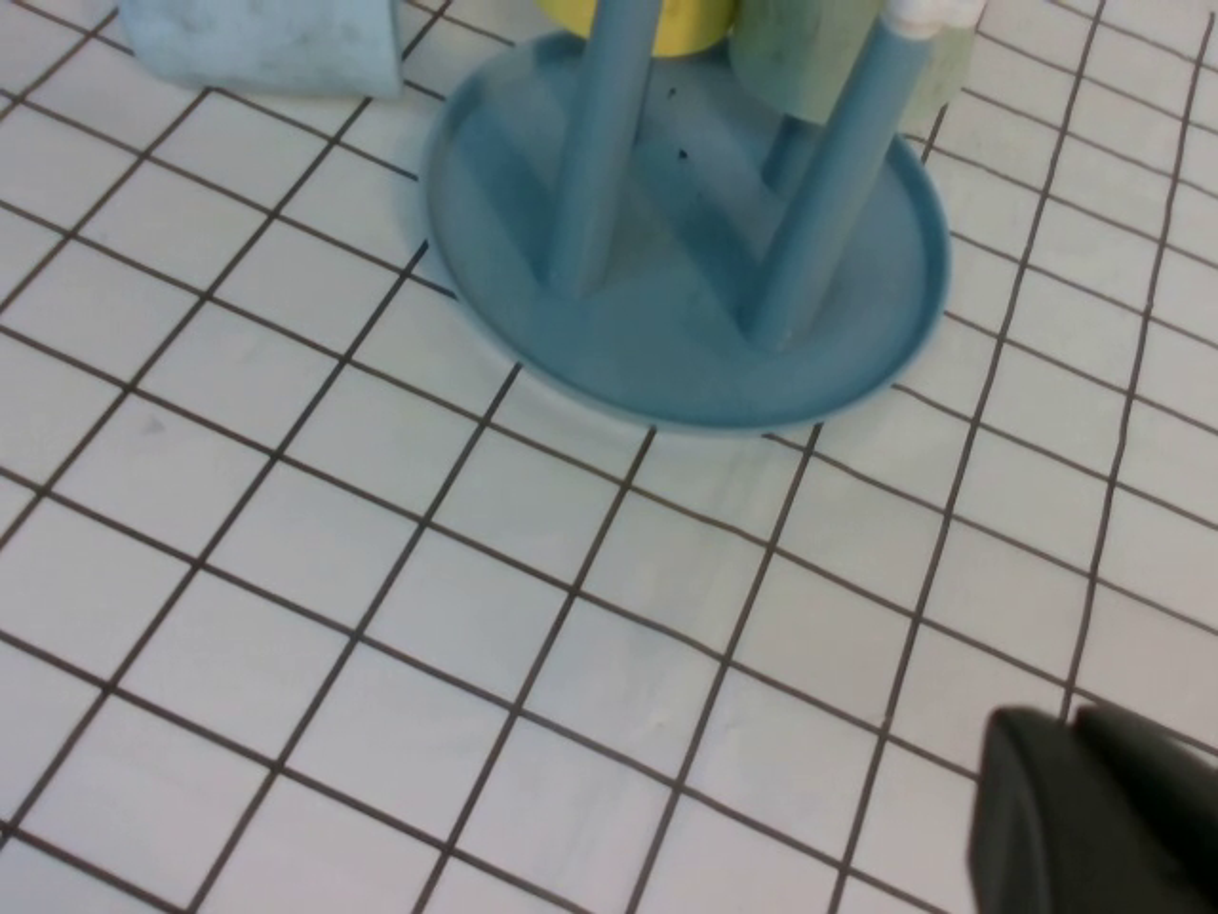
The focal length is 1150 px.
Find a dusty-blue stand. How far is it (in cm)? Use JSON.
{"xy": [705, 261], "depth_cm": 40.5}
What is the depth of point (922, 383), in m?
0.40
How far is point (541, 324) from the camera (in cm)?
37.9
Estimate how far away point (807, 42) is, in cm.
34.3
